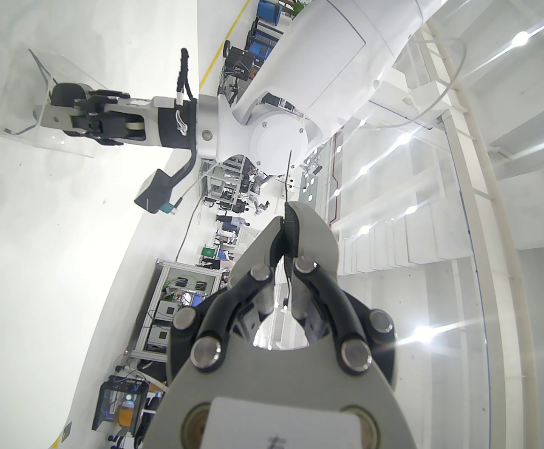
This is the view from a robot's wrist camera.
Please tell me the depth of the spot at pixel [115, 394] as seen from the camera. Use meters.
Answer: 2.085
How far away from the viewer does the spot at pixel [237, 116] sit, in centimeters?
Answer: 23.9
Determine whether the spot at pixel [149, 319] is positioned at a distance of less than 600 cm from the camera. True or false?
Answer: true
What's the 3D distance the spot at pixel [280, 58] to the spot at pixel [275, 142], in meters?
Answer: 0.082
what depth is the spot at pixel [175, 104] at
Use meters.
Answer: 0.213
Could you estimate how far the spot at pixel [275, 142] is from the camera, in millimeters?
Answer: 239
